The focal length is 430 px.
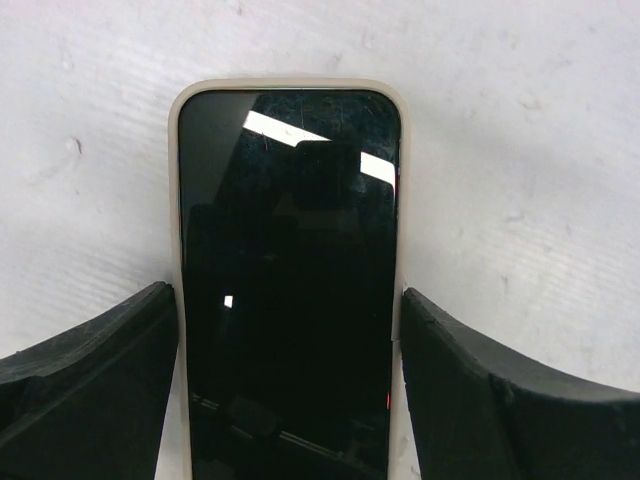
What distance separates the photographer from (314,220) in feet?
0.445

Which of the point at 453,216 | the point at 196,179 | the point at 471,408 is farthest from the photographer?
the point at 453,216

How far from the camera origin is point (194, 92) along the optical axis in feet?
0.426

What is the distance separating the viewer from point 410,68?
0.494 feet

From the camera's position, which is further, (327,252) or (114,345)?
(327,252)

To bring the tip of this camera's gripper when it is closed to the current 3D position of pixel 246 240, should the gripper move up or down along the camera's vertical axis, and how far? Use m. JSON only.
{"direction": "up", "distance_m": 0.019}

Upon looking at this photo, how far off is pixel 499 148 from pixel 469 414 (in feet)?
0.359

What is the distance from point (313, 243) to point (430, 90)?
6.9 cm

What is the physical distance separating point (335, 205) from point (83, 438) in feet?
0.293

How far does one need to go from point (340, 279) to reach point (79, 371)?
3.16 inches

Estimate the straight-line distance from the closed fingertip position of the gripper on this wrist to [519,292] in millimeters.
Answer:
91

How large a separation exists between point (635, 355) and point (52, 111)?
0.240 meters

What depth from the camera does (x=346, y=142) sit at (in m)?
0.133

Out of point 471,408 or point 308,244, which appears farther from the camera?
point 308,244

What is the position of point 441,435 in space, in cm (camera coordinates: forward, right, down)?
(9.8, 2.7, 4.4)

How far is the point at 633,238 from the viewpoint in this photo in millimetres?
174

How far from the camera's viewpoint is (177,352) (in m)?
0.142

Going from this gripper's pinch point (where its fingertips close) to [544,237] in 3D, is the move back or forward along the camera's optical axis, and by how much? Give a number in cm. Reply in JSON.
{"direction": "forward", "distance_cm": 1.9}

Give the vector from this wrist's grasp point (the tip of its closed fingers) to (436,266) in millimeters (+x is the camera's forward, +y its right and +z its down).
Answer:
(14, 54, -9)

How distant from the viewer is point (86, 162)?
0.139 metres

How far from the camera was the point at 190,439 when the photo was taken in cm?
14.4

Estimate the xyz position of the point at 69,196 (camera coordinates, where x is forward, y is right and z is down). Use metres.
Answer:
(0.140, -0.083, -0.015)

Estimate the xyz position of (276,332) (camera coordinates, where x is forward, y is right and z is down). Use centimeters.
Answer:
(14.0, -1.4, 3.0)

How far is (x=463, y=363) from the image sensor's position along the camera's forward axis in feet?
0.277

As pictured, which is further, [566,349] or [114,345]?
[566,349]

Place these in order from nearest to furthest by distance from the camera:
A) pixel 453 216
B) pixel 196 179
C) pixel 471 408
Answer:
pixel 471 408 < pixel 196 179 < pixel 453 216

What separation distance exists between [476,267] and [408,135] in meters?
0.056
